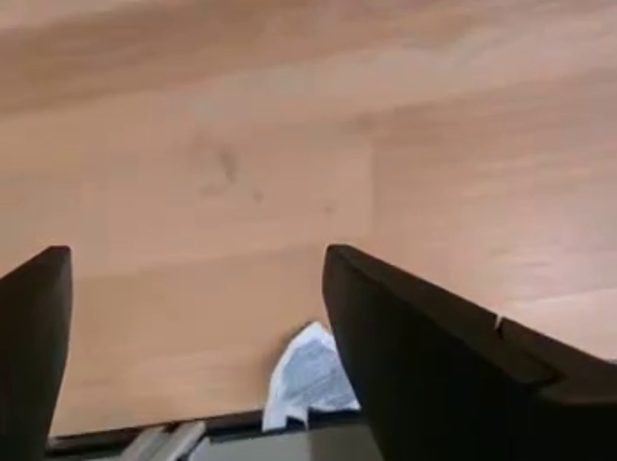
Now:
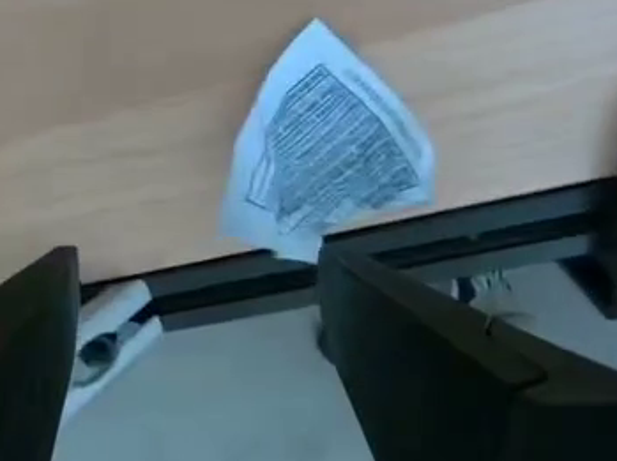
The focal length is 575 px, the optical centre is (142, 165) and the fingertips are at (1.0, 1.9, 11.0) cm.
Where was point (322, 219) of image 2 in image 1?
[309, 404]
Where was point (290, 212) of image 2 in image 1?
[291, 397]
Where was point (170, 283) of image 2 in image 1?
[218, 423]
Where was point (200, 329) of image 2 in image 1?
[233, 443]
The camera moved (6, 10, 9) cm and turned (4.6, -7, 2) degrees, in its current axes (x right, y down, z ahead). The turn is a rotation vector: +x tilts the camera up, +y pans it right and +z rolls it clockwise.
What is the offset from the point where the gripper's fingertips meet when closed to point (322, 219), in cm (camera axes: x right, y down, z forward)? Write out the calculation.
In image 1: (309, 404)
Lens distortion: small
Without the rotation = (309, 404) rotated by (-4.6, 7, -2) degrees = (407, 465)
Disparity in y = 465 - 219 = 246 px
Pixels from centre = 465 - 165 = 300 px
Depth = (focal length * move down - pixels from centre * move ahead) / disparity = (575 * 10 - 300 * 9) / 246 = (5750 - 2700) / 246 = 3050 / 246 = 12.4 cm
Right of the camera = (x - centre x) * depth / focal length = (322 - 142) * 12.4 / 575 = 3.9 cm
Down from the camera = (y - centre y) * depth / focal length = (219 - 165) * 12.4 / 575 = 1.2 cm
From the fingertips = (right, down, depth) - fingertips = (3.9, 1.2, 12.4) - (1.0, 1.9, 11.0) = (2.9, -0.7, 1.4) cm
Would closing now pinch that exact spot? no
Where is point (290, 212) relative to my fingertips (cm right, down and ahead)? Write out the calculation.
In image 1: (291, 397)
Lens distortion: small
Without the rotation = (291, 397) rotated by (-4.6, 7, -2) degrees = (386, 457)
Disparity in y = 457 - 212 = 245 px
Pixels from centre = 457 - 165 = 292 px
Depth = (focal length * move down - pixels from centre * move ahead) / disparity = (575 * 10 - 292 * 9) / 245 = (5750 - 2628) / 245 = 3122 / 245 = 12.7 cm
Right of the camera = (x - centre x) * depth / focal length = (290 - 142) * 12.7 / 575 = 3.3 cm
Down from the camera = (y - centre y) * depth / focal length = (212 - 165) * 12.7 / 575 = 1.0 cm
From the fingertips = (right, down, depth) - fingertips = (3.3, 1.0, 12.7) - (1.0, 1.9, 11.0) = (2.3, -0.9, 1.7) cm
Would closing now pinch that exact spot? no
